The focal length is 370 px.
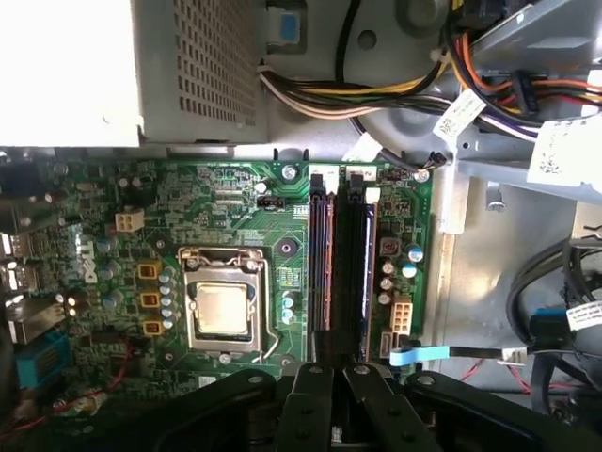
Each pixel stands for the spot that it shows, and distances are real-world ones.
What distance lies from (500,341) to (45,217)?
11.56 inches

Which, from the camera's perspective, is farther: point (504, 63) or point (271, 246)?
point (271, 246)

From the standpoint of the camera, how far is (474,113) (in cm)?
16.8

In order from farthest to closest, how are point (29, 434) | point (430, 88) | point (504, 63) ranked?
point (29, 434) → point (430, 88) → point (504, 63)

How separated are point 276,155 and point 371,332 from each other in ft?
0.390

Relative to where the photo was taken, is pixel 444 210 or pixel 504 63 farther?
pixel 444 210

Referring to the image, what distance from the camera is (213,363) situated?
23.7 cm

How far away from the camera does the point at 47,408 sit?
0.773 ft

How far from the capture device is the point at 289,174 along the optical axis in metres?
0.205

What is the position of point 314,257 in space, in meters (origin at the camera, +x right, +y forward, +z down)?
(0.007, 0.210, 0.016)

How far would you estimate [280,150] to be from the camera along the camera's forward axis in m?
0.213

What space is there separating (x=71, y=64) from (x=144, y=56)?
0.012 meters

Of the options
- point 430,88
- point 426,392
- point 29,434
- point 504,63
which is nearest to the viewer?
point 426,392

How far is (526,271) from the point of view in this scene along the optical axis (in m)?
0.223

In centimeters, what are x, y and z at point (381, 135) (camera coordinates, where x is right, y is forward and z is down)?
(4.5, 20.9, -5.3)

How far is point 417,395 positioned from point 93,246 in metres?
0.203

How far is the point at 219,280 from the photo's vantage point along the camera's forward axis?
0.717 feet

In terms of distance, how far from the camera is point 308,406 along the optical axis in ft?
0.295

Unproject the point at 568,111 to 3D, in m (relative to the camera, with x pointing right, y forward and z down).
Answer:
(0.141, 0.194, -0.063)

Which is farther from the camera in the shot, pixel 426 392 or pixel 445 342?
pixel 445 342

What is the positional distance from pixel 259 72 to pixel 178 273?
12.3 cm

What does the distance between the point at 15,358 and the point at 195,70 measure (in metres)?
0.190

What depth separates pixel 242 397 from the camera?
100 mm
